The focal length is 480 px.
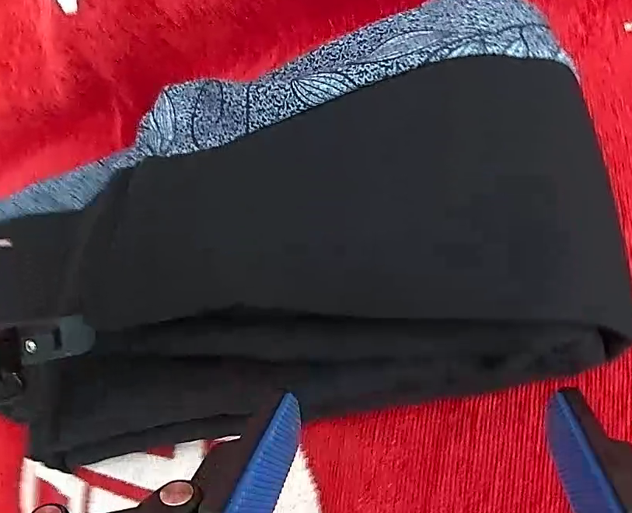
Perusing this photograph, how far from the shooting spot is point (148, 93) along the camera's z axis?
1.170 ft

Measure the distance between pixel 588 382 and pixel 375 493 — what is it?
0.284 ft

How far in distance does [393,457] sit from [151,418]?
9.9 centimetres

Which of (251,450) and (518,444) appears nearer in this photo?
(251,450)

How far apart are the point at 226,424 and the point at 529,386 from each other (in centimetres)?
11.4

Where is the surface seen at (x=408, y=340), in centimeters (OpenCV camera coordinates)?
(2.7, 2.5, 14.0)

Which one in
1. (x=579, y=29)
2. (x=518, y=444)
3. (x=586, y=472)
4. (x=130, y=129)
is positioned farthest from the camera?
(x=130, y=129)

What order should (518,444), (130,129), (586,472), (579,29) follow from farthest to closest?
1. (130,129)
2. (579,29)
3. (518,444)
4. (586,472)

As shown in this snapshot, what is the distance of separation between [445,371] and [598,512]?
8.3cm

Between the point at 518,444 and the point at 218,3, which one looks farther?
the point at 218,3

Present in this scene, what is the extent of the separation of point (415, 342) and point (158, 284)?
0.088 m

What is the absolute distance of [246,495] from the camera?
80 mm

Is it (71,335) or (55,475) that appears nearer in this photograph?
(71,335)

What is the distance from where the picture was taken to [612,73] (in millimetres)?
189

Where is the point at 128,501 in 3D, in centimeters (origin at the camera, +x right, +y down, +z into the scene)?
(-10.9, 12.8, 22.3)

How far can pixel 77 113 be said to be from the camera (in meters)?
0.383

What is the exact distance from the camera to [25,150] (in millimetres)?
441

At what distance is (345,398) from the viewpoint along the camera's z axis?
6.31 inches

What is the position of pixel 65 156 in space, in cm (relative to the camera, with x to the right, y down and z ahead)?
(-24.3, -9.4, 40.6)

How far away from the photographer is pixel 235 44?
30.5 centimetres

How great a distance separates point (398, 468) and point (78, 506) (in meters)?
0.218

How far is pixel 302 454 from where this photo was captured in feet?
0.578

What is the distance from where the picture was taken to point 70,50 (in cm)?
32.0
